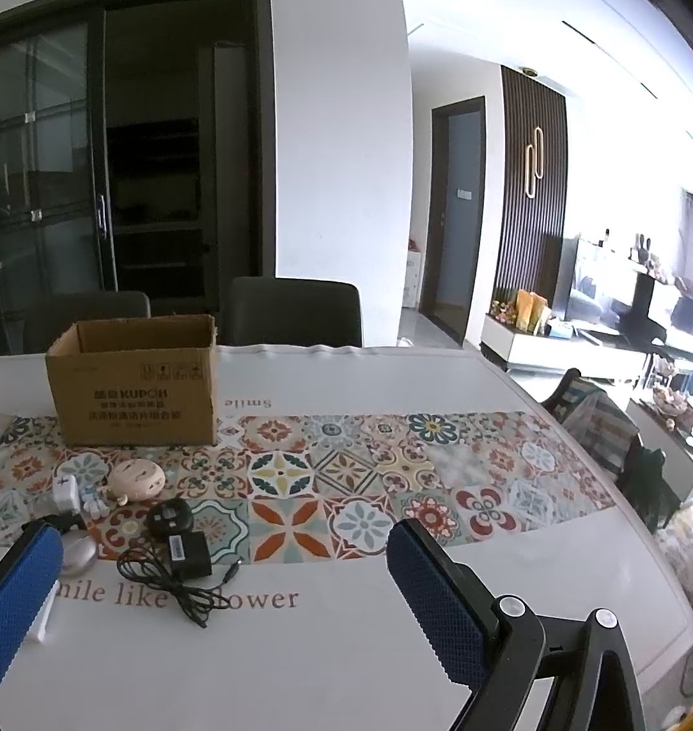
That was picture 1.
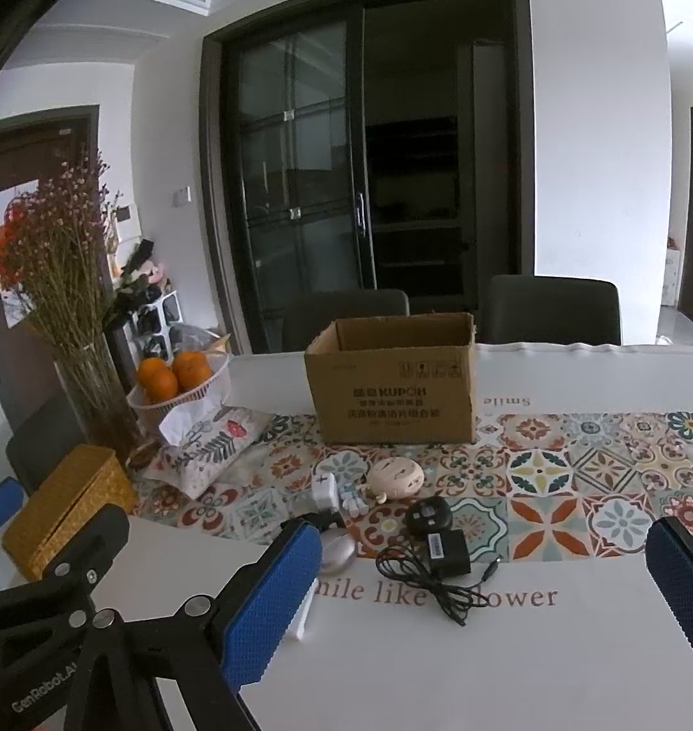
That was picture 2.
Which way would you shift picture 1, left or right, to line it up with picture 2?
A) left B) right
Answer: B
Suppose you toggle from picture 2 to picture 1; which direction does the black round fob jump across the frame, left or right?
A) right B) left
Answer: B
